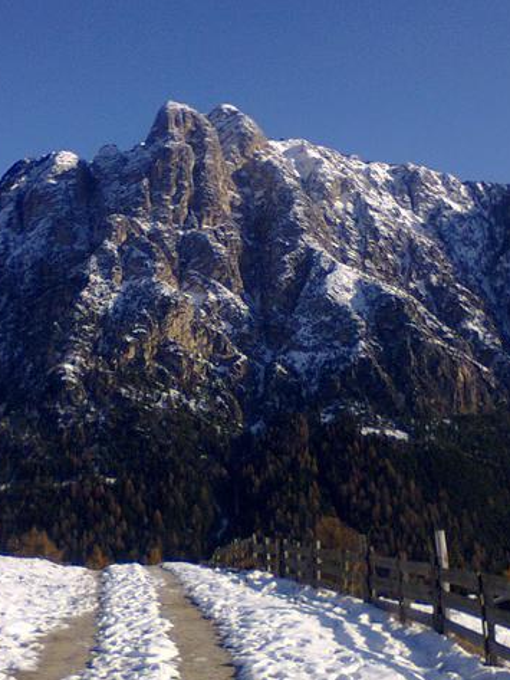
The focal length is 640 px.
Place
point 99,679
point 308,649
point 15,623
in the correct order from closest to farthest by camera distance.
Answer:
point 99,679 → point 308,649 → point 15,623

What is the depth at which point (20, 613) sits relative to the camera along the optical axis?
1783 centimetres

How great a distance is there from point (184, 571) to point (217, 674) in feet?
76.7

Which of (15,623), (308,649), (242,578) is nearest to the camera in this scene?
(308,649)

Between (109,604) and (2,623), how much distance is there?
16.7ft

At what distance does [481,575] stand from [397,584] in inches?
188

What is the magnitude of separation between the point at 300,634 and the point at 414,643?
2563mm

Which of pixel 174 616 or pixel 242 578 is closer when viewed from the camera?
pixel 174 616

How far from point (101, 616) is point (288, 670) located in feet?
27.5

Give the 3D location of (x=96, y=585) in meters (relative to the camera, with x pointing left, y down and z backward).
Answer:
(6.98, 10.94, -27.29)

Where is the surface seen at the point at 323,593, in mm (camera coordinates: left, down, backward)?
(-2365, 8878, -22073)

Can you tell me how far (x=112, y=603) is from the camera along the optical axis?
68.2 ft

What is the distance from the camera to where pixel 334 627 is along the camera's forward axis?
1594 centimetres

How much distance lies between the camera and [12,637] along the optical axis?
14.4m

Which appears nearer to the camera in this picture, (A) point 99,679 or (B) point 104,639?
(A) point 99,679

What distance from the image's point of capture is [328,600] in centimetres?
2068

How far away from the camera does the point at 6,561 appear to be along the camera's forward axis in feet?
115

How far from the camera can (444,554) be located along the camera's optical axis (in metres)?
15.1

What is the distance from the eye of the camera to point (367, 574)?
1900cm

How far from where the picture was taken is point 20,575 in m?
28.3

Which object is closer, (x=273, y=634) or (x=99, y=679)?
(x=99, y=679)

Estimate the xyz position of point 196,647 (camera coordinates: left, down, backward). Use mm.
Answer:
(1346, 7029, -14140)

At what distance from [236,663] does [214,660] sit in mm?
533
